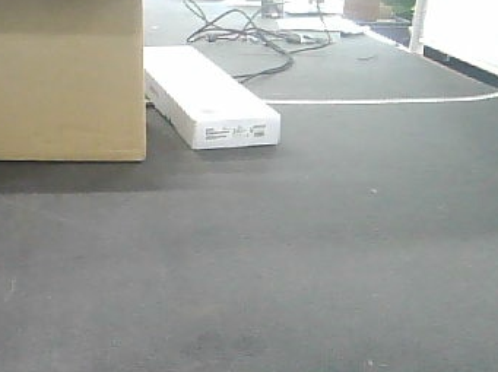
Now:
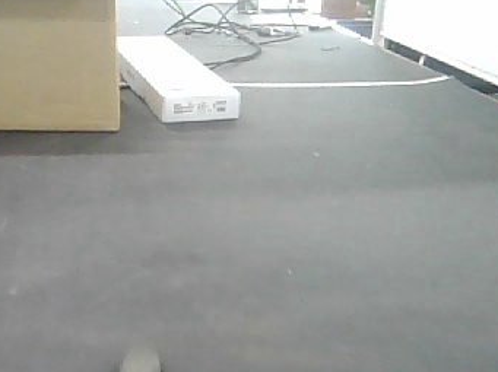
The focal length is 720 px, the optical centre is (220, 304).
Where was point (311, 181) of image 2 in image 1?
[376, 229]
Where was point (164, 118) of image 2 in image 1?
[195, 145]
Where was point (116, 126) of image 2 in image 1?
[142, 155]
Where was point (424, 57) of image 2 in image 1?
[471, 68]
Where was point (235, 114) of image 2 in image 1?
[275, 139]
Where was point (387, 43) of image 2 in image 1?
[427, 50]
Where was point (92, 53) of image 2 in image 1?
[115, 73]
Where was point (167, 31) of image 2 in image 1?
[189, 38]
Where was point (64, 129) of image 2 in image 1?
[82, 159]
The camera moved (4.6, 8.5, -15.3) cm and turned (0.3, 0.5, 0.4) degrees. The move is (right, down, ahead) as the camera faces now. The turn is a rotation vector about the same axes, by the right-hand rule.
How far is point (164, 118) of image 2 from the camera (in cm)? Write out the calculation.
Match in image 1: (195, 145)
Lens distortion: small
Without the rotation = (195, 145) rotated by (-0.3, -0.5, -0.4) degrees = (188, 149)
Shift in y = 149 - 118 = 31 px
Pixels from centre = 149 - 304 = -155 px
Depth = (focal length · move down - pixels from centre · move ahead) / shift = (720 · 8.5 - (-155) · (-15.3)) / 31 = (6120 - 2371.5) / 31 = 3748.5 / 31 = 120.9 cm
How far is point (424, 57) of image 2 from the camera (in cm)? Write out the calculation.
Match in image 1: (471, 68)
Lens distortion: small
Without the rotation = (471, 68) rotated by (-0.3, -0.5, -0.4) degrees = (462, 71)
Shift in x = 462 - 424 = 38 px
Pixels from centre = 462 - 220 = 242 px
Depth = (focal length · move right - pixels from centre · move ahead) / shift = (720 · 4.6 - 242 · (-15.3)) / 38 = (3312 - (-3702.6)) / 38 = 7014.6 / 38 = 184.6 cm
